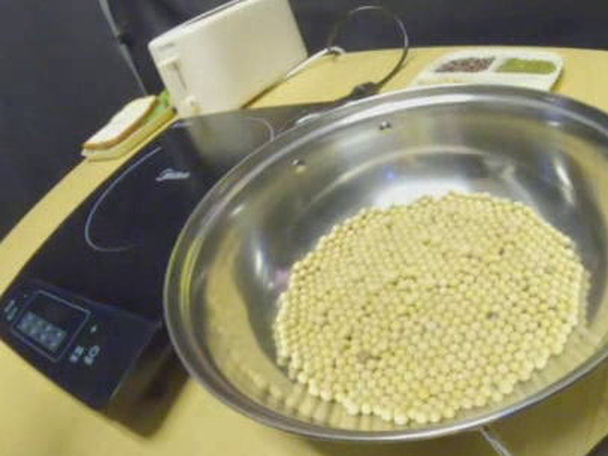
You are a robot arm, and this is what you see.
Q: distance between the divided dish located at x=495, y=65 and pixel x=260, y=301? 43.2 centimetres.
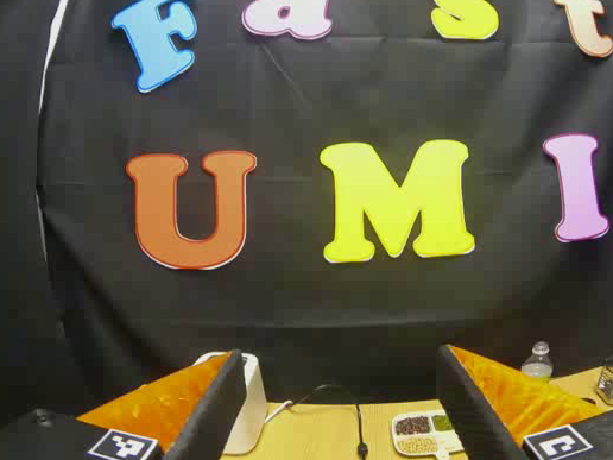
Q: distance between pixel x=499, y=298 and the table located at x=328, y=435? 49.3 centimetres.
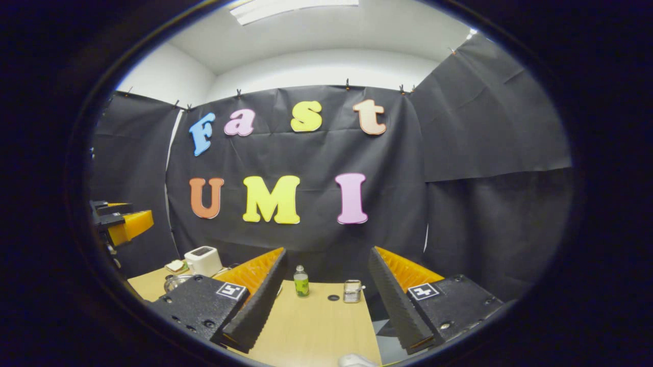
Q: distance between pixel x=411, y=113 and pixel x=205, y=182? 150.8 centimetres.
